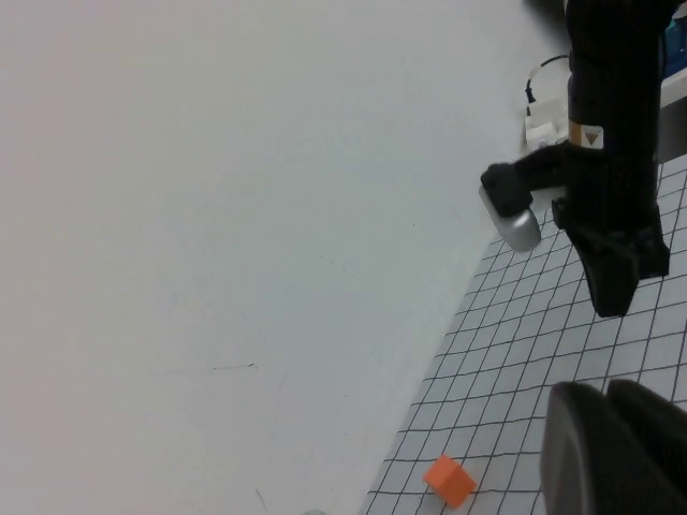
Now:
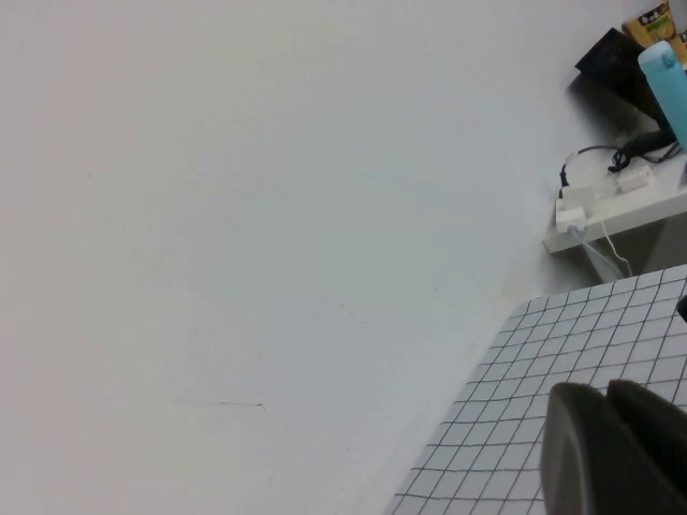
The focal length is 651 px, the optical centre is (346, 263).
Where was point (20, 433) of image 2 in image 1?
[11, 429]
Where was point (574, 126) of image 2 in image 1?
[534, 38]
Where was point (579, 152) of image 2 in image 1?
[542, 65]
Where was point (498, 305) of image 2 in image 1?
[478, 232]
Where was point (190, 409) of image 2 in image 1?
[180, 380]
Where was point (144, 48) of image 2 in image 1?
[72, 17]
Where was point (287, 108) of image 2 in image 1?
[233, 61]
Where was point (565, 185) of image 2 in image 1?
[531, 101]
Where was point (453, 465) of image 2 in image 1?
[450, 395]
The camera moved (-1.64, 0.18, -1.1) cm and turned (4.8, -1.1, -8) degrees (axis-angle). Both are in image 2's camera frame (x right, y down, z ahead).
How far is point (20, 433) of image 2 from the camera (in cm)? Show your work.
Match in image 1: (11, 429)
Lens distortion: small
Corrected for the turn = (11, 429) rotated by (-4.8, 1.1, 8) degrees = (-4, 438)
Parallax in x = -4 - 20 = -24 px
Pixels from centre = -4 - 346 = -350 px
Depth = (focal length × move right - pixels from centre × move ahead) / parallax = (651 × (-1.64) - (-350) × (-1.1)) / (-24) = (-1067.64 - 385) / (-24) = -1452.64 / (-24) = 60.5 cm
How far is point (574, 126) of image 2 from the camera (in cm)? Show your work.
Match in image 1: (534, 38)
Lens distortion: small
Corrected for the turn = (534, 38) rotated by (-4.8, 1.1, 8) degrees = (568, 125)
Parallax in x = 568 - 574 = -6 px, too small to triangulate
Depth by eye ≈ 159.6 cm
